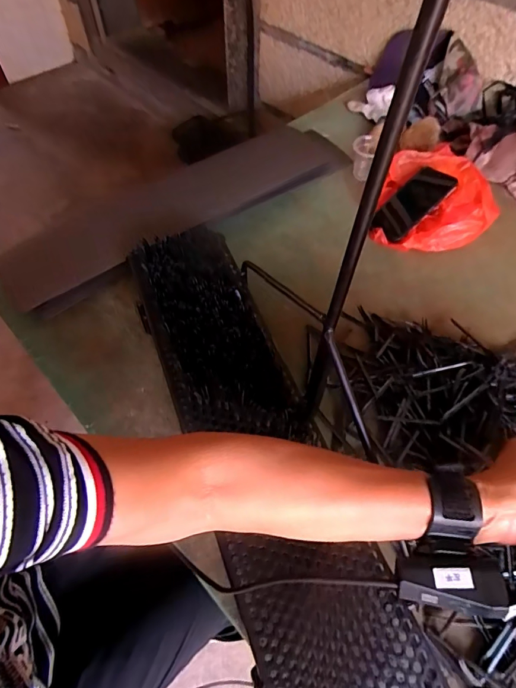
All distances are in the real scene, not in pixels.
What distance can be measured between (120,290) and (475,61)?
3.085ft

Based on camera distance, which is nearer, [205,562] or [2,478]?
[2,478]

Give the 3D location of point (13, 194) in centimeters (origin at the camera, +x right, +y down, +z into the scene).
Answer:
(-90.6, -55.6, 151.4)

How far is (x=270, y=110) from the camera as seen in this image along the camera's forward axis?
136.2 cm

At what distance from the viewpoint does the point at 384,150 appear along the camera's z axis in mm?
214

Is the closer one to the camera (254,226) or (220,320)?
(220,320)

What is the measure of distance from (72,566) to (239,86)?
149.3 cm

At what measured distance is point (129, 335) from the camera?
604 mm

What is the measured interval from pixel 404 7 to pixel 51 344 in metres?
1.105

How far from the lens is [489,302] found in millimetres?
663

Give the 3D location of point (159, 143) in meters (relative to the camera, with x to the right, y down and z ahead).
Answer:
(-0.408, -0.831, 1.694)

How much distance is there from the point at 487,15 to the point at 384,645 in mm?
1166

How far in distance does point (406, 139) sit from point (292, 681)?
3.072 feet

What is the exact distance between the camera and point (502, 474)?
1.037 feet

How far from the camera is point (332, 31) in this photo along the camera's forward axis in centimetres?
111.3

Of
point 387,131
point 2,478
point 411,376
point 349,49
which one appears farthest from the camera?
point 349,49

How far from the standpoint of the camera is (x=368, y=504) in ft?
0.959

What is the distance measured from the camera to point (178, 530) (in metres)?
0.274

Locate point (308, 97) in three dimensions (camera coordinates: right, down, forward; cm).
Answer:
(15.6, -76.7, 127.0)

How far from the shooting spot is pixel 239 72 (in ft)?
4.539

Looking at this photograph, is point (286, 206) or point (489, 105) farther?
point (489, 105)

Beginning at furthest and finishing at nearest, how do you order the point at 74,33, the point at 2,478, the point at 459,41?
the point at 74,33 → the point at 459,41 → the point at 2,478

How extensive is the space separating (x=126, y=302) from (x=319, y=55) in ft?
3.396
